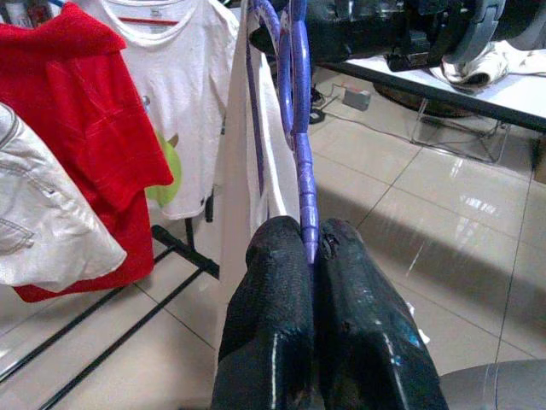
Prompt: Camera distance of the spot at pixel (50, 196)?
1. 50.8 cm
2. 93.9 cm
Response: 1

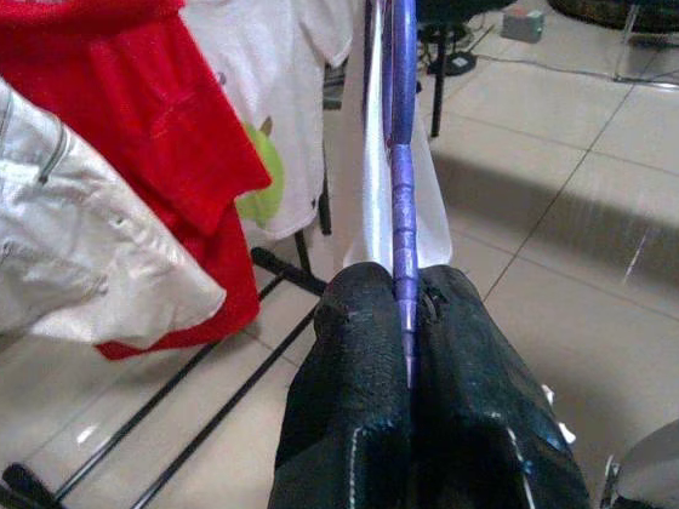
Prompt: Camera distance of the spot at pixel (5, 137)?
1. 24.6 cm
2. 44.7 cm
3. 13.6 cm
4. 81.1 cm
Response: 2

